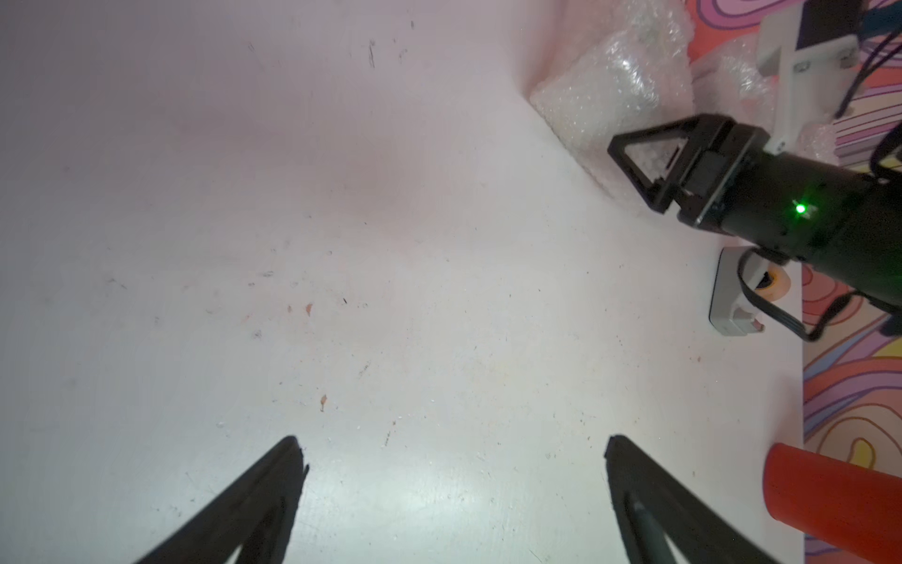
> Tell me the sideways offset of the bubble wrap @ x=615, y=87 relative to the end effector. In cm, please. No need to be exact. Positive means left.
-15
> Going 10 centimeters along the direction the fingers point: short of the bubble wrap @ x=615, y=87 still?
yes
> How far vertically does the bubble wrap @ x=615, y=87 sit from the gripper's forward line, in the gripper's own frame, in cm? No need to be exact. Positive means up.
10
